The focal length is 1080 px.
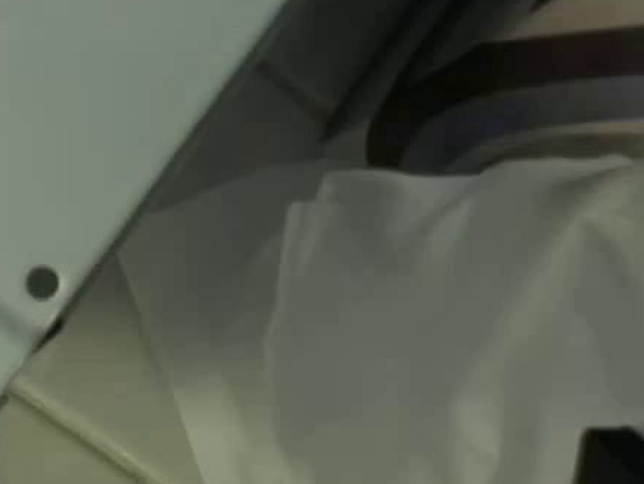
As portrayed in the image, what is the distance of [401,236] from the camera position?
21.7cm

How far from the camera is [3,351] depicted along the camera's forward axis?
0.16m

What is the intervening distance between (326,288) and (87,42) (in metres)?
0.08

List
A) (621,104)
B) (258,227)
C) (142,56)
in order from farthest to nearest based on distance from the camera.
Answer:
(258,227) → (621,104) → (142,56)

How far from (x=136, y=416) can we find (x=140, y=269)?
0.124ft

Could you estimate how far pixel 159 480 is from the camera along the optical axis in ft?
0.89

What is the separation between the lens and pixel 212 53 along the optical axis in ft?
0.54

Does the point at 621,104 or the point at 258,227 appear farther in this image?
the point at 258,227

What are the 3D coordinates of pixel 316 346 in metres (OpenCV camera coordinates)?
(-0.002, 0.021, 0.219)

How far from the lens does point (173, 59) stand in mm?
162

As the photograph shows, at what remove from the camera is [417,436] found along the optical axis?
0.22 m

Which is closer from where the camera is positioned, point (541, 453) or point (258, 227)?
point (541, 453)

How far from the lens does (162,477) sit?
0.27 metres

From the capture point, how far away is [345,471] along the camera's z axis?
224mm

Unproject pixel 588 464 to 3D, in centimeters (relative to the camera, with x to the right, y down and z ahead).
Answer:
(3.7, 3.2, 16.5)

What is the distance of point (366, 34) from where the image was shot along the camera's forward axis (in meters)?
0.31

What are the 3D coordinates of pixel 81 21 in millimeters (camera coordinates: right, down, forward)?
(-35, -33, 158)

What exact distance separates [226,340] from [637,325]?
102 mm

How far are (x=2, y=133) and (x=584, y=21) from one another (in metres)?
0.10

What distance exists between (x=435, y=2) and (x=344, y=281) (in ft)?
0.29

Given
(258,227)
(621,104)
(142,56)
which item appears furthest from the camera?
(258,227)

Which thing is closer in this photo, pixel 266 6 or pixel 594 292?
pixel 266 6

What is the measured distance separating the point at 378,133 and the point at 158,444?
0.307ft
